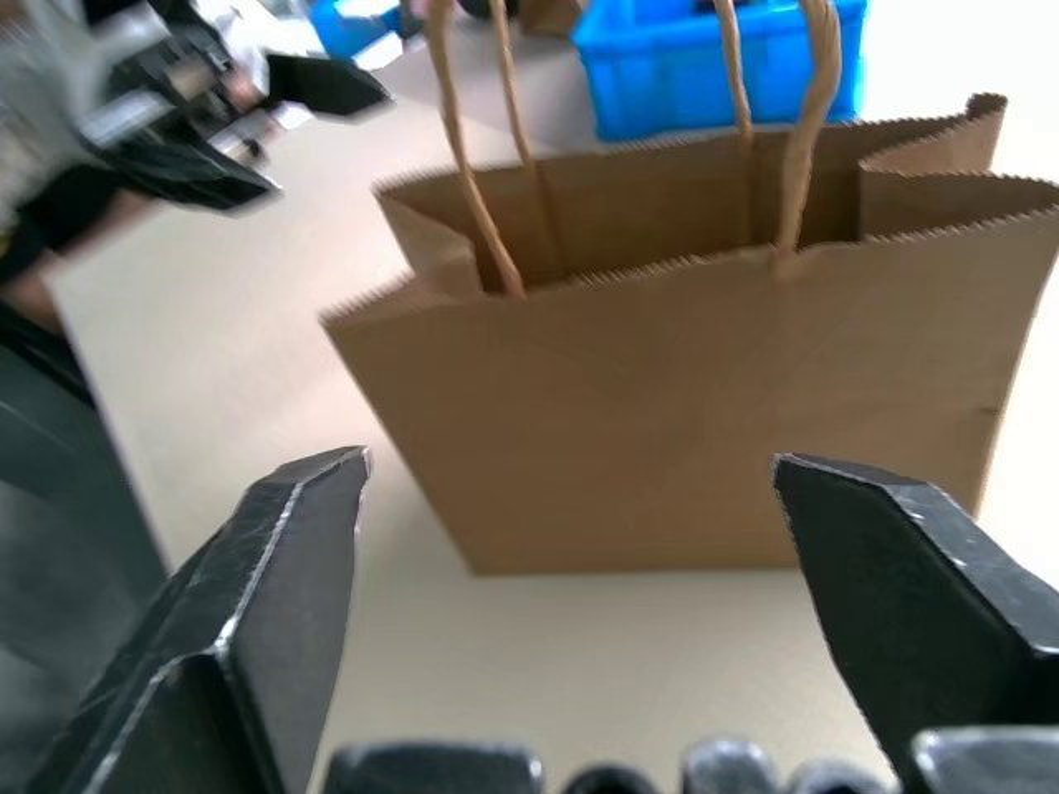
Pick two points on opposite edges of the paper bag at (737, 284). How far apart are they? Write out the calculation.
Actual size ≈ 18.3 cm
Endpoints: (377, 295), (1047, 276)
Size in the image = √((1047 - 377)² + (295 - 276)²) = 670 px
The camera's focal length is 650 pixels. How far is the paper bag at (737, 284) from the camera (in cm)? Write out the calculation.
Distance = focal length × actual size / size in the image = 650 × 18.3 / 670 = 17.8 cm
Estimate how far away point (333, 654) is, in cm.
8.1
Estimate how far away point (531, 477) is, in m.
0.239
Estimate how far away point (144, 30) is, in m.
0.237
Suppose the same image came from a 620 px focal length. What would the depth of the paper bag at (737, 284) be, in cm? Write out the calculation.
Distance = focal length × actual size / size in the image = 620 × 18.3 / 670 = 16.9 cm
